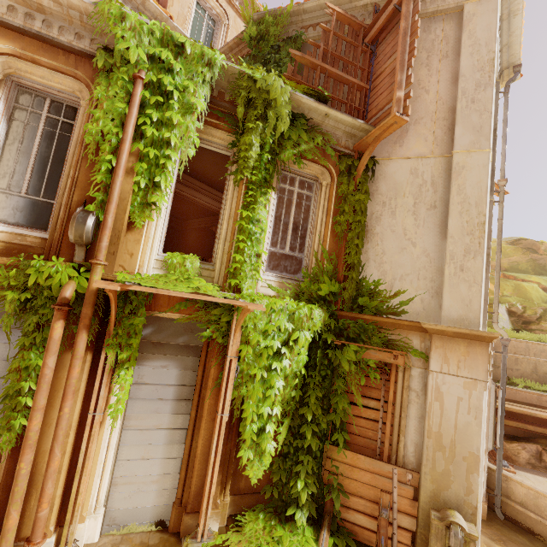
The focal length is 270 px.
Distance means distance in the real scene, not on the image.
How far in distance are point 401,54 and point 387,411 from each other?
298 inches

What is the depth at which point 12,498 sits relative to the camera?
147 inches

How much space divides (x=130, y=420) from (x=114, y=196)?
4062 mm

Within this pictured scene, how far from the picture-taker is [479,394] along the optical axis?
5.17 metres

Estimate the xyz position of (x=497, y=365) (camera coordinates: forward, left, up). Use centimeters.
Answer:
(959, -787, -322)

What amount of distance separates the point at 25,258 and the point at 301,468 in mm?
6509

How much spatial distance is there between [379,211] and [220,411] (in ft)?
18.5

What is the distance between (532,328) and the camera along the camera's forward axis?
1289cm

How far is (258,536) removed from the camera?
5.18m

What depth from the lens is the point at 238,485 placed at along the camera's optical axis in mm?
5824

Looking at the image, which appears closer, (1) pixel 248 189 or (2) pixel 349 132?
(1) pixel 248 189

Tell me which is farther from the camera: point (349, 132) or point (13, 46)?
point (349, 132)

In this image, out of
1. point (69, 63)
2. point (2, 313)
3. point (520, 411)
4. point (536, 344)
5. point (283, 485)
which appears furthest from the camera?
point (536, 344)

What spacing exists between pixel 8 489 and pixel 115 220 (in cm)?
453

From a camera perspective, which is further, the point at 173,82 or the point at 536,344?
the point at 536,344

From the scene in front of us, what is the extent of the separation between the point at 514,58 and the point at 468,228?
671 centimetres

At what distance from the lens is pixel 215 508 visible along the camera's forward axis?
5305 millimetres

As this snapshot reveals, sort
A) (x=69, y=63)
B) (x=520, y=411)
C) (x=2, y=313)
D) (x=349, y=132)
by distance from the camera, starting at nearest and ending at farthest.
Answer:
(x=2, y=313), (x=69, y=63), (x=349, y=132), (x=520, y=411)

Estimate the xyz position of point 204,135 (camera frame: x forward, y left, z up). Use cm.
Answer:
(591, 149, 298)

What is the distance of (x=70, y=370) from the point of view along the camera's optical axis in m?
4.17

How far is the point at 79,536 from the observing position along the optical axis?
4504 millimetres

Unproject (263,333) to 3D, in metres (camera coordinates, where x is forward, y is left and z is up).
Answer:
(5.59, 0.20, -1.23)

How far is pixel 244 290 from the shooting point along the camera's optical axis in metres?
5.59
